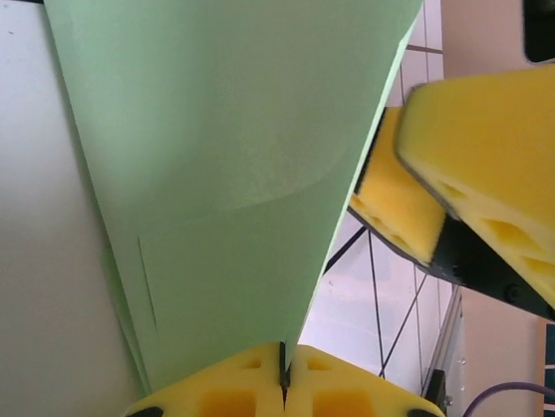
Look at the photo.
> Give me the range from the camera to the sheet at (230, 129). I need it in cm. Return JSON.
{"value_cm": 7.7}
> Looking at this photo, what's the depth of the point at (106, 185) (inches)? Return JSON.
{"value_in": 3.2}
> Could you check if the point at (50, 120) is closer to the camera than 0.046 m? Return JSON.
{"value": false}
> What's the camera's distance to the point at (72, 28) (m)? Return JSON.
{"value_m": 0.074}
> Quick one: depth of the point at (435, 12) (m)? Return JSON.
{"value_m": 0.402}
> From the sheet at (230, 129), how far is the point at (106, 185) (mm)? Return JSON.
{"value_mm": 29}
